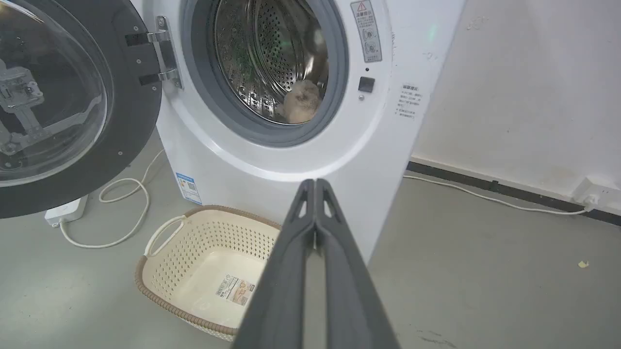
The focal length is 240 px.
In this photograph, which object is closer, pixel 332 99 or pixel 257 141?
pixel 332 99

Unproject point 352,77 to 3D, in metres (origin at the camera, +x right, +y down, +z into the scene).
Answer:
(0.070, -0.154, 0.379)

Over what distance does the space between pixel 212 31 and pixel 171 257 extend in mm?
509

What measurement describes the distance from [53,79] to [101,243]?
1.734 ft

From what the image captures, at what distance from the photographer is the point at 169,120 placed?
58.0 cm

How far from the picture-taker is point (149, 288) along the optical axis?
0.453 meters

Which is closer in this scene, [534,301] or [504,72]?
[534,301]

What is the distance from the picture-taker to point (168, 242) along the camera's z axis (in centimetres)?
53.1

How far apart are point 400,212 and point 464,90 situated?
459mm

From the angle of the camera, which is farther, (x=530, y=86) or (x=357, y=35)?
(x=530, y=86)

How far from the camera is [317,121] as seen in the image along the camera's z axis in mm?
444

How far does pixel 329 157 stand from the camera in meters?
0.479

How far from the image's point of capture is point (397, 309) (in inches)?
22.53

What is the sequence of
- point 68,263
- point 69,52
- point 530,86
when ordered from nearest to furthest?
point 69,52
point 68,263
point 530,86

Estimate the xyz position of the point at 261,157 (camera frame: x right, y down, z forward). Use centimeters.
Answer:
(-11.0, -3.8, 55.3)

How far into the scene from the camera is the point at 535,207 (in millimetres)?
855

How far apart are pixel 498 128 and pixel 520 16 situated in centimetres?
33.7

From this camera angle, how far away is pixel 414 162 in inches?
38.19

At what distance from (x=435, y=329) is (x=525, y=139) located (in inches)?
27.36

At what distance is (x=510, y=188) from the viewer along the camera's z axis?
877 mm

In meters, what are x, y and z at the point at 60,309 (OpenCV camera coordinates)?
(-0.585, 0.321, 0.519)

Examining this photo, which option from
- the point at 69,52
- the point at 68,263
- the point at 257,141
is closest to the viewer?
the point at 69,52

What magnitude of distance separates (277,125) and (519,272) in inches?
31.35
